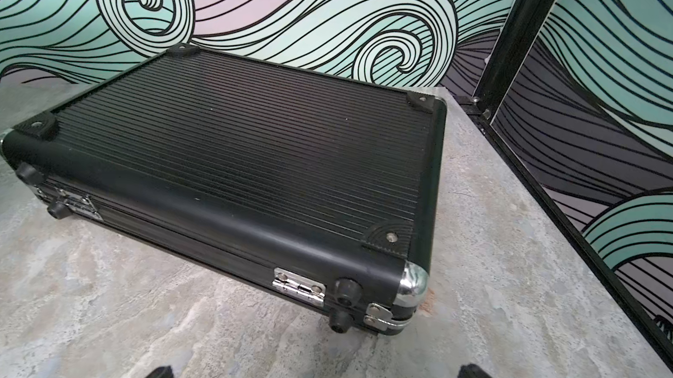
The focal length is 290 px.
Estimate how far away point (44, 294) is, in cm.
18.8
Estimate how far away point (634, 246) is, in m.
0.251
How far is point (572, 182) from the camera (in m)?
0.300
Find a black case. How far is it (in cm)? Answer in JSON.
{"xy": [270, 169], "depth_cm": 19.3}
